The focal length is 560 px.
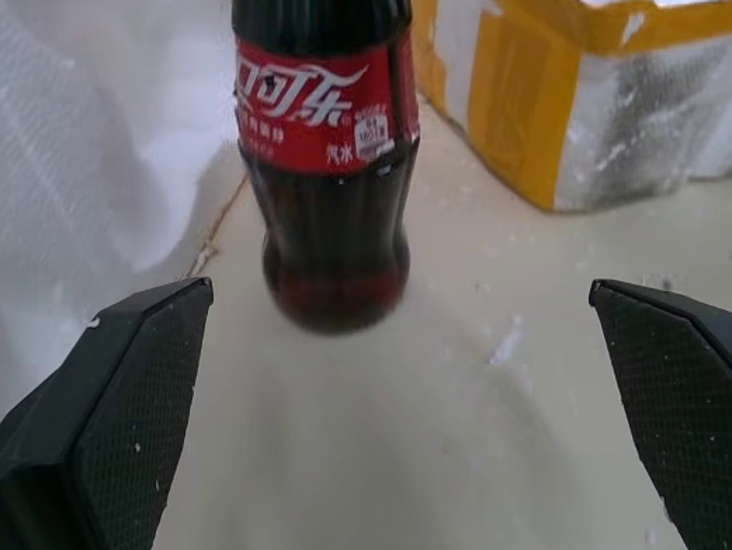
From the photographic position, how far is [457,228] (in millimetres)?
248

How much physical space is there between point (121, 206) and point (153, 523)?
0.14m

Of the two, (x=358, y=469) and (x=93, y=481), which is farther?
(x=358, y=469)

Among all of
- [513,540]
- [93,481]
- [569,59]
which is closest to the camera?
[93,481]

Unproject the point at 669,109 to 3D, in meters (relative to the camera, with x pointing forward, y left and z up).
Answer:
(0.226, -0.124, 0.068)

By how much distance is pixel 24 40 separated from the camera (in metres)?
0.14

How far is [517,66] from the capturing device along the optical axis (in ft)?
0.74

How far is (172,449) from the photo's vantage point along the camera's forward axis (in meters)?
0.08

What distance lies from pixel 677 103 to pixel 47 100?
0.23 m

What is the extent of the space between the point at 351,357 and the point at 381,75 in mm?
100

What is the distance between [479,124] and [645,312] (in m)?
0.20

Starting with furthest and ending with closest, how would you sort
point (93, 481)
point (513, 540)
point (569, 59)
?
1. point (569, 59)
2. point (513, 540)
3. point (93, 481)

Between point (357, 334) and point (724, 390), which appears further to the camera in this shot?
point (357, 334)

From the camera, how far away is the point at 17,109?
0.14 meters

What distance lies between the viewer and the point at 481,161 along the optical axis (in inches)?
11.10

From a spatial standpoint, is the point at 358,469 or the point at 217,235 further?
the point at 217,235

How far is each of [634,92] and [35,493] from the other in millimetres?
225

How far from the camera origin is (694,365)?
75 mm

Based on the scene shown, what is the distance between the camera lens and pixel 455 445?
18.1 cm

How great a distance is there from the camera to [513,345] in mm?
207

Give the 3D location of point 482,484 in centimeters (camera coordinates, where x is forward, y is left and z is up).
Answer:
(17.2, -3.5, -6.4)

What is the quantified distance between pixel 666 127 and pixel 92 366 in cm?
24.4

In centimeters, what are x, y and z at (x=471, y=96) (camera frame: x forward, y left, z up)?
(26.4, -5.0, 8.6)
